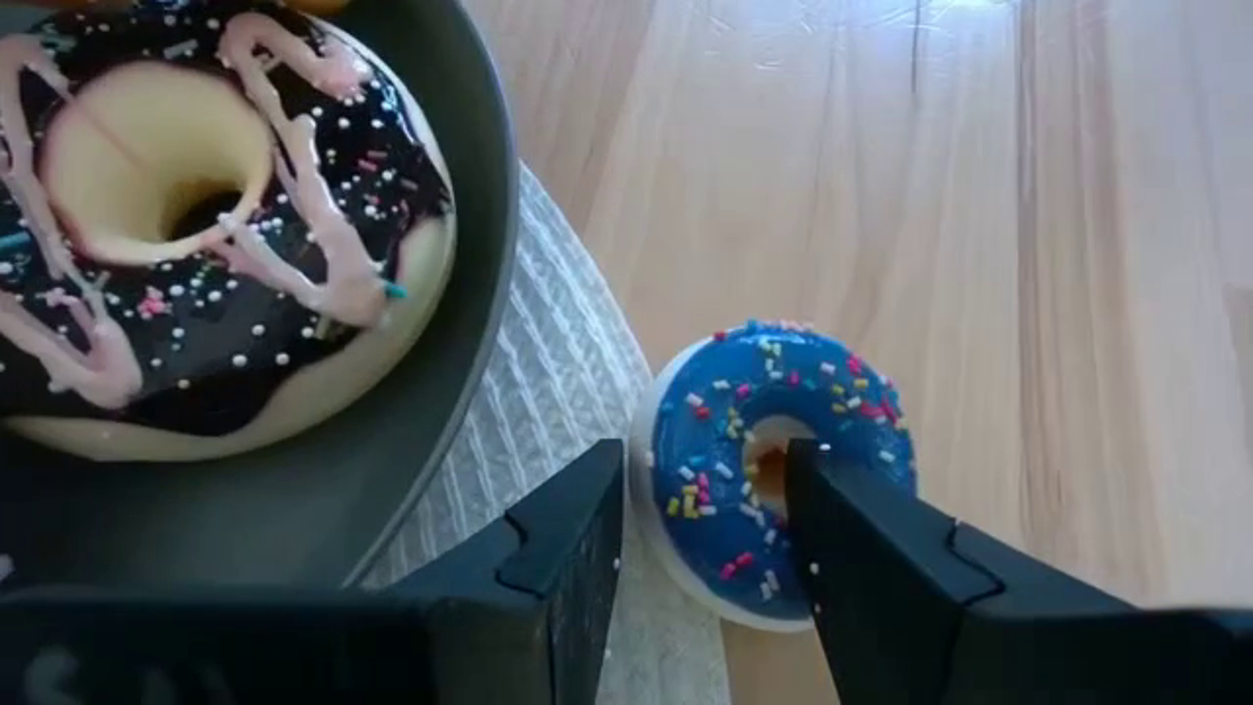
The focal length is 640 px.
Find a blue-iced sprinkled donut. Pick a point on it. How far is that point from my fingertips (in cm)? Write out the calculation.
Where the fingertips would meet: at (690, 471), depth ≈ 11.0 cm
Blue-iced sprinkled donut: at (768, 384), depth ≈ 10.2 cm
Ahead = object depth − fingertip depth = 10.2 − 11.0 = -0.8 cm
Right of the fingertips ≈ 1.2 cm
Down from the fingertips ≈ -1.5 cm
Straight-line distance = √(ahead² + right² + down²) = √((-0.8)² + 1.2² + (-1.5)²) = 2.1 cm
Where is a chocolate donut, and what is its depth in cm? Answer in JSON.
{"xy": [228, 241], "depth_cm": 8.6}
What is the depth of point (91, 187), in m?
0.088
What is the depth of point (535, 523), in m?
0.072
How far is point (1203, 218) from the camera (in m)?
0.135
